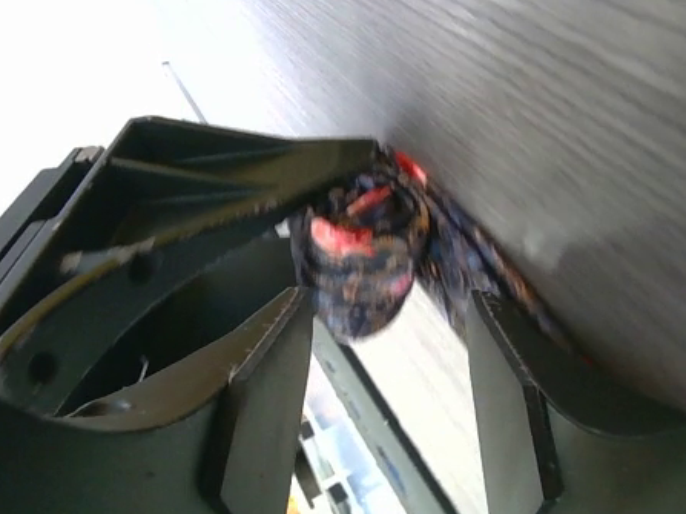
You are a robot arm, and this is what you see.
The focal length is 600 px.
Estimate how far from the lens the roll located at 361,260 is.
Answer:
The depth is 17.1 cm.
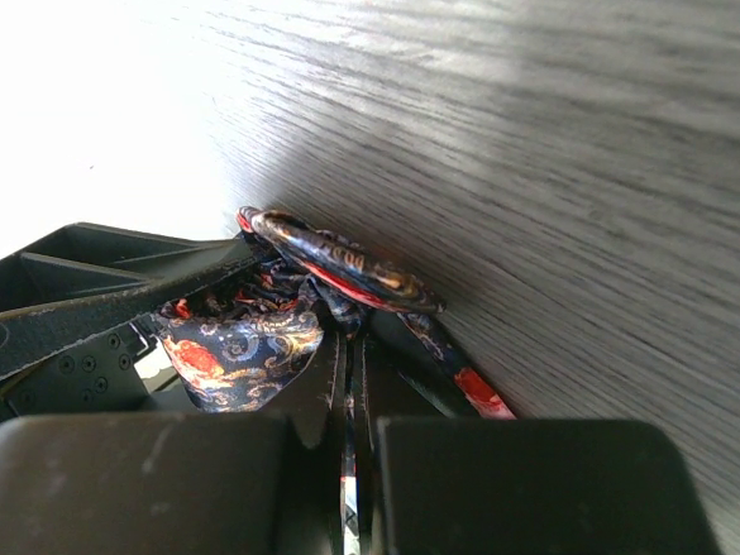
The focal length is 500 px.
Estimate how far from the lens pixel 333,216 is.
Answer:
The depth is 11.8 cm.
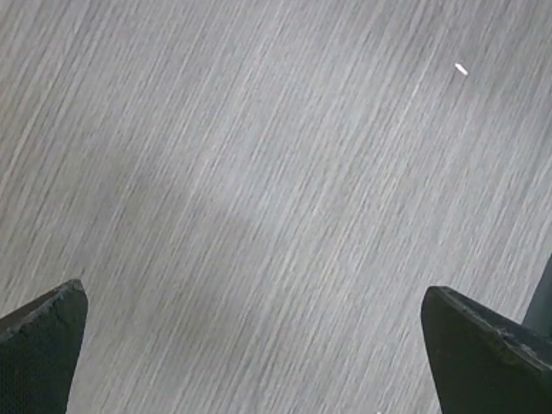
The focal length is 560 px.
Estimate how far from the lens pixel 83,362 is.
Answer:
The depth is 26.8 cm.
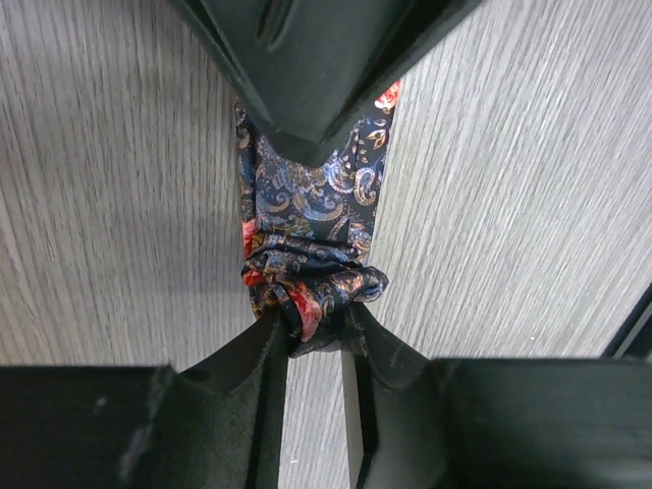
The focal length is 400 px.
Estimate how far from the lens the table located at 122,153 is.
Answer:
The depth is 11.7 cm.
